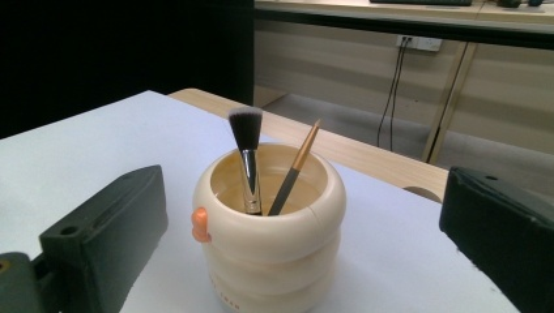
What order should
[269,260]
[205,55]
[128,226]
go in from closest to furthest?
[128,226], [269,260], [205,55]

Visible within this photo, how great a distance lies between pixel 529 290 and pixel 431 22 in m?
0.963

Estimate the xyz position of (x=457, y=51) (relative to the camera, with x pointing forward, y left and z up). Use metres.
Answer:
(1.130, -0.732, 0.424)

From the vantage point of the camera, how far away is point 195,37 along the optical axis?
1.319 metres

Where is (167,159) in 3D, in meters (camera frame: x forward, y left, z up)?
(0.378, 0.145, -0.004)

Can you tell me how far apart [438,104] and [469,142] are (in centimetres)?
23.0

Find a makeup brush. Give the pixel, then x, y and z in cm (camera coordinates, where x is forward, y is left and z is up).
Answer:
(246, 153), at (20.3, 2.1, 0.3)

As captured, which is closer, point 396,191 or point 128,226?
point 128,226

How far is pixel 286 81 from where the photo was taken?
65.34 inches

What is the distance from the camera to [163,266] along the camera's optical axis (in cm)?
24.3

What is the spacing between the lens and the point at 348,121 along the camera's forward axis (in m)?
1.865

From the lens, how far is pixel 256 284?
179 millimetres

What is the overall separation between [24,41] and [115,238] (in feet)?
3.339

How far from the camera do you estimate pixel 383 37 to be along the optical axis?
124.6cm

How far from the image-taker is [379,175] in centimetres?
37.8

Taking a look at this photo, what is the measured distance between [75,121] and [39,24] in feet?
1.800

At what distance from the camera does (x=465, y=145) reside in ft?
4.247

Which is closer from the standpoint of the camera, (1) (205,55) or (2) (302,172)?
(2) (302,172)
